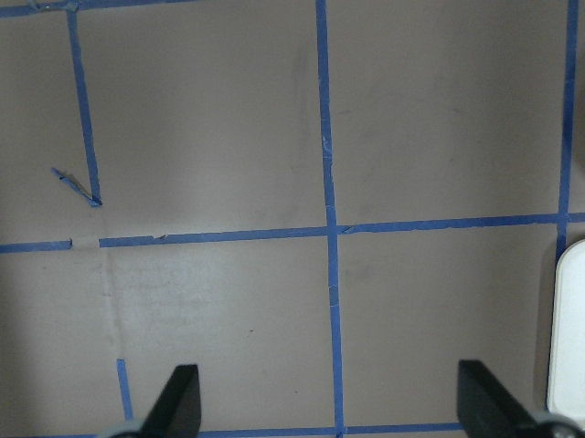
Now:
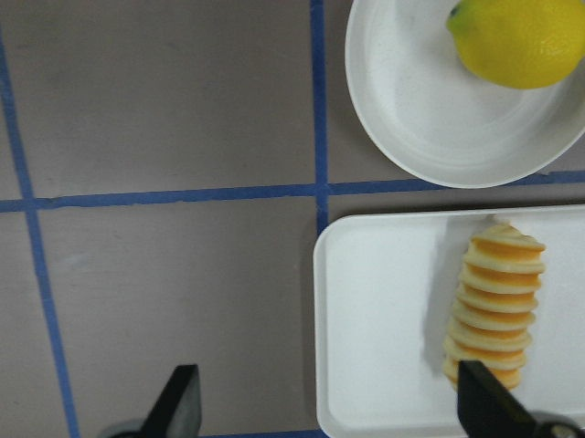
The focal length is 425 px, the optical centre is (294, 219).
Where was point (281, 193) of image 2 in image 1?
[530, 221]
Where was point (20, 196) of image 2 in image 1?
[326, 224]
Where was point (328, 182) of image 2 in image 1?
[568, 212]
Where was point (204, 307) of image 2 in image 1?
[457, 313]
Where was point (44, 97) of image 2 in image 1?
[355, 149]
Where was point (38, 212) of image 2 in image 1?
[338, 235]
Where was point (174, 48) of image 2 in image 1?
[458, 112]
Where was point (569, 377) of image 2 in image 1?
out of view
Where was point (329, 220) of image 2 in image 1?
[567, 242]
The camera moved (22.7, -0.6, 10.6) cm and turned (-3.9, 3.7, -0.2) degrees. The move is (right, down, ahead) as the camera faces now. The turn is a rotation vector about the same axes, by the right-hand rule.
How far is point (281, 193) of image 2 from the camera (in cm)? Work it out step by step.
Same point in image 1: (530, 221)
Lens distortion: small
With the camera's turn undone = (530, 221) rotated by (3.9, -3.7, 0.2) degrees = (496, 193)
Disparity in x = 496 - 281 = 215 px
Pixels from centre = 496 - 294 = 202 px
Depth = (focal length × move right - pixels from centre × move ahead) / disparity = (425 × 22.7 - 202 × 10.6) / 215 = (9647.5 - 2141.2) / 215 = 7506.3 / 215 = 34.9 cm
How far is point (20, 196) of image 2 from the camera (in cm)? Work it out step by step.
Same point in image 1: (326, 224)
Lens distortion: small
With the camera's turn undone = (326, 224) rotated by (3.9, -3.7, 0.2) degrees = (299, 195)
Disparity in x = 299 - 20 = 279 px
Pixels from centre = 299 - 294 = 5 px
Depth = (focal length × move right - pixels from centre × move ahead) / disparity = (425 × 22.7 - 5 × 10.6) / 279 = (9647.5 - 53) / 279 = 9594.5 / 279 = 34.4 cm
